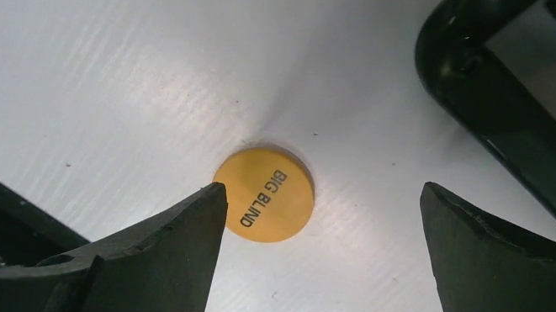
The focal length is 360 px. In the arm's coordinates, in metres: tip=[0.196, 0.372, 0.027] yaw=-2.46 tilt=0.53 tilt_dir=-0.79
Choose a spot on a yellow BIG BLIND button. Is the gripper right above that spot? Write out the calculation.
Yellow BIG BLIND button: at (263, 177)
Going straight down, the gripper lands at: (326, 171)
Error right in the picture ≈ -0.028 m
Error up in the picture ≈ -0.003 m
Picture right, in the arm's axes = (cos(yaw), sin(yaw)) = (cos(-2.46), sin(-2.46)) = (-0.777, -0.630)
Picture up, in the arm's axes = (-sin(yaw), cos(yaw)) = (0.630, -0.777)
Move = error right × picture right + error up × picture up = -0.028 × (-0.777, -0.630) + (-0.003) × (0.630, -0.777) = (0.020, 0.020) m
Target = tip + move = (0.196, 0.372) + (0.020, 0.020) = (0.216, 0.392) m
Length of the move = √(0.020² + 0.020²) = 0.028 m
Lined up (within 0.02 m)? 0.028 ≥ 0.02, so no
